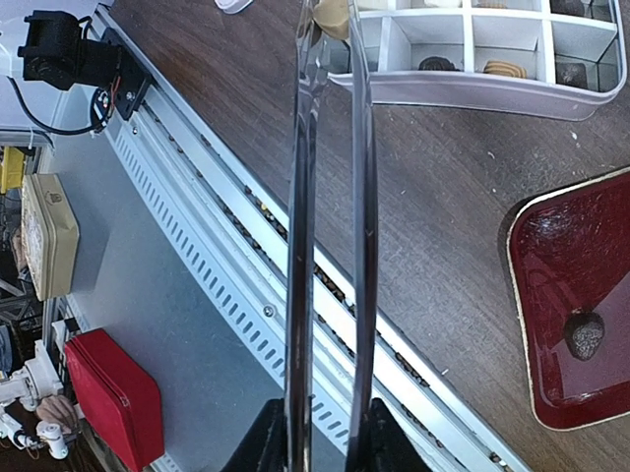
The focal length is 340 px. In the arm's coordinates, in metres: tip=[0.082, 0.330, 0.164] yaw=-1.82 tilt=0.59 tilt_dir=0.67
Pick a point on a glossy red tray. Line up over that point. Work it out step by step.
Glossy red tray: pixel (569, 235)
Going straight down, the gripper lands at: (325, 412)
Offset right in the picture ≈ 0.099 m
Offset up in the picture ≈ 0.044 m
Picture right, in the arm's axes = (cos(yaw), sin(yaw)) = (cos(-1.82), sin(-1.82)) = (-0.247, -0.969)
Picture up, in the arm's axes = (-sin(yaw), cos(yaw)) = (0.969, -0.247)
Move = offset right × picture right + offset up × picture up = 0.099 × (-0.247, -0.969) + 0.044 × (0.969, -0.247) = (0.018, -0.107) m
Target = tip + move = (0.082, 0.330) + (0.018, -0.107) = (0.100, 0.223) m
Length of the move = √(0.018² + (-0.107)²) = 0.109 m
Lined up to begin with (within 0.02 m)? 0.109 ≥ 0.02, so no
